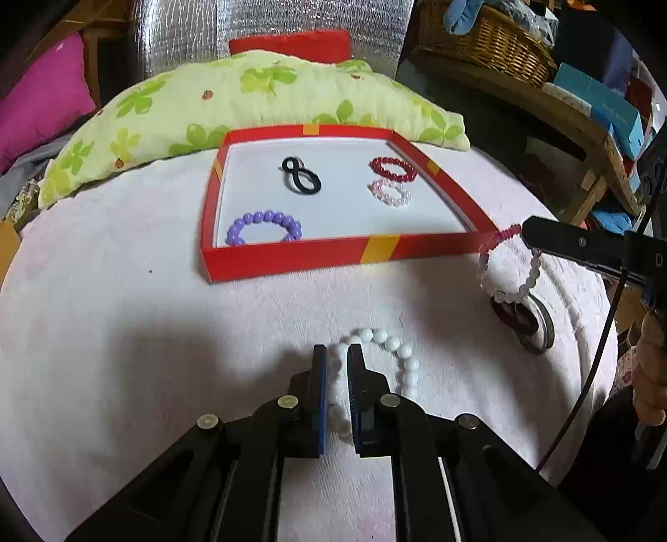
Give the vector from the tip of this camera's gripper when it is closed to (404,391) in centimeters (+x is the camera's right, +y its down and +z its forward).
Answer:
(4.3, 2.8, 0.9)

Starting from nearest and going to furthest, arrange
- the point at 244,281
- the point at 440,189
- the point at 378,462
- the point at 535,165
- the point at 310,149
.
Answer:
the point at 378,462 → the point at 244,281 → the point at 440,189 → the point at 310,149 → the point at 535,165

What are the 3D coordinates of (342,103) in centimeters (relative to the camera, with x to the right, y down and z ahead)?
(1.5, -30.1, 34.2)

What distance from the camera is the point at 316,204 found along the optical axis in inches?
9.33

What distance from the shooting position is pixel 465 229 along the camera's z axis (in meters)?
0.252

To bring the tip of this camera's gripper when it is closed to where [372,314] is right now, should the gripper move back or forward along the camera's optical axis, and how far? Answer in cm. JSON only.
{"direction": "forward", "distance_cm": 4.2}

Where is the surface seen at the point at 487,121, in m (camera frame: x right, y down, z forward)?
(0.620, -0.663, 0.727)

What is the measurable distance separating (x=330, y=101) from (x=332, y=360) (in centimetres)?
39.1

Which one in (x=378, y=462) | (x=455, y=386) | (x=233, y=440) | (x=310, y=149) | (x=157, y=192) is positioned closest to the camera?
(x=233, y=440)

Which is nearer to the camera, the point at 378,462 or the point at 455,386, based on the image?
the point at 378,462

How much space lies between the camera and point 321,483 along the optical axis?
0.106m

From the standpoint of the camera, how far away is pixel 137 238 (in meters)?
0.192

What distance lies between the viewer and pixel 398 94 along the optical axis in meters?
0.368

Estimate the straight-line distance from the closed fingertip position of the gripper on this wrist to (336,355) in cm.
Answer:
2.0

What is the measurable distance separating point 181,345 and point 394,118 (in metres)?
0.465

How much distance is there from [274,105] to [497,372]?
17.01 inches

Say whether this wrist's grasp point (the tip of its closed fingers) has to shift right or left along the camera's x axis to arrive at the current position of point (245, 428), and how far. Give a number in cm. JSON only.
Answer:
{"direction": "left", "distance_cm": 2.9}

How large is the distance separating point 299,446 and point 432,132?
0.537m

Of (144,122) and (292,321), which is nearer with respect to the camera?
(292,321)

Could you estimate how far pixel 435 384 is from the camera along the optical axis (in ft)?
0.479

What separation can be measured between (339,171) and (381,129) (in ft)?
0.518

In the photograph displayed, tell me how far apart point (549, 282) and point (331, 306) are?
0.273 meters

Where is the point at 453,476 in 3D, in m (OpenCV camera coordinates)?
(0.035, 0.055, 0.053)

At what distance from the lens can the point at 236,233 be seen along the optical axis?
194 mm

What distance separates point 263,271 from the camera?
0.176 m

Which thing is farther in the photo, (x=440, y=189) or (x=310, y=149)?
(x=310, y=149)

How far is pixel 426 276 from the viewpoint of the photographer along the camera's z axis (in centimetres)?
20.1
